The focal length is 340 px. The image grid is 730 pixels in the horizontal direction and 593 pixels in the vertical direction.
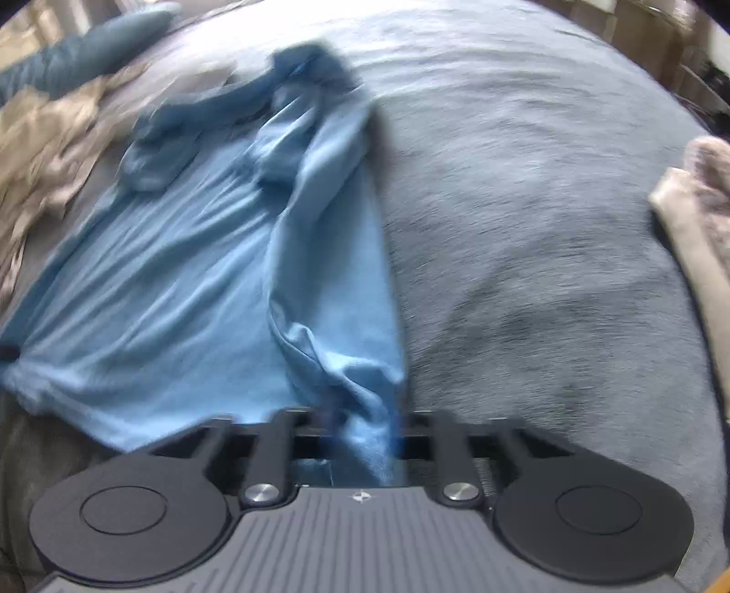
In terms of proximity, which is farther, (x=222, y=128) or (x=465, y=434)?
(x=222, y=128)

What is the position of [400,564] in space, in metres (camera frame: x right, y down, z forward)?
(0.006, 0.038, 0.042)

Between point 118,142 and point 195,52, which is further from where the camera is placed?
point 195,52

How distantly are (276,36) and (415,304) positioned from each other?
2.079ft

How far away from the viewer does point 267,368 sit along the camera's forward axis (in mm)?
187

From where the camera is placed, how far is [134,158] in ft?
0.960

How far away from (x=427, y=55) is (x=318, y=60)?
7.42 inches

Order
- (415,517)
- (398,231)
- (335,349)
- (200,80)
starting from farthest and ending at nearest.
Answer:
1. (200,80)
2. (398,231)
3. (335,349)
4. (415,517)

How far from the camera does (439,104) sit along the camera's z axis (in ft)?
0.991

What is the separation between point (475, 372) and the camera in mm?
177

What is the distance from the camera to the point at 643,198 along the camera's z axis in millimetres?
229

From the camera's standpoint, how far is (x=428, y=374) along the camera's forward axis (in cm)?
17.9

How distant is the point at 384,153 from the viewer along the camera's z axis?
265 millimetres

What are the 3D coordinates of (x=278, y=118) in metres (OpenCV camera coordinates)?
(-0.074, -0.172, 0.257)

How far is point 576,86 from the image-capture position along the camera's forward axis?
32.9 cm

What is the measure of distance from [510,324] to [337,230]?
12.4cm

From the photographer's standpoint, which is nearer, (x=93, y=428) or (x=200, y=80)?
(x=93, y=428)

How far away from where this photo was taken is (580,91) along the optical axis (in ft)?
1.057

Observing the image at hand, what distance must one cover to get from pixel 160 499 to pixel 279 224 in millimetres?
178

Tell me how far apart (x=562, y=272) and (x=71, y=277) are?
43.8cm

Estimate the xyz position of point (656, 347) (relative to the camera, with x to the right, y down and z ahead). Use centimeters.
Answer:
(19.7, 2.1, 16.8)

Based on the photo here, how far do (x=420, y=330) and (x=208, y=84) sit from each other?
1.532 feet

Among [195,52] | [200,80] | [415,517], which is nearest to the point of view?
[415,517]
